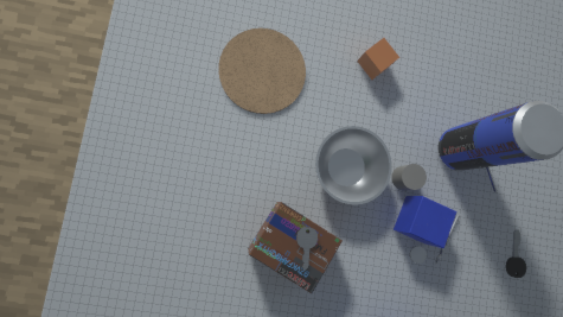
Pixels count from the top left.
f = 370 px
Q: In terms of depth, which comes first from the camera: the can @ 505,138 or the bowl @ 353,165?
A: can
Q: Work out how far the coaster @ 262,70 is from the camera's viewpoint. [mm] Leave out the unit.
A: 432
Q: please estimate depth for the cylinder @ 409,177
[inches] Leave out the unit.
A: 16.2
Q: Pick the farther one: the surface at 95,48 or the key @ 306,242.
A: surface at 95,48
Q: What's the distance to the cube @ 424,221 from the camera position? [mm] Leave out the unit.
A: 395
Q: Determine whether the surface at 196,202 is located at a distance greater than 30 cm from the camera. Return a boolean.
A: True
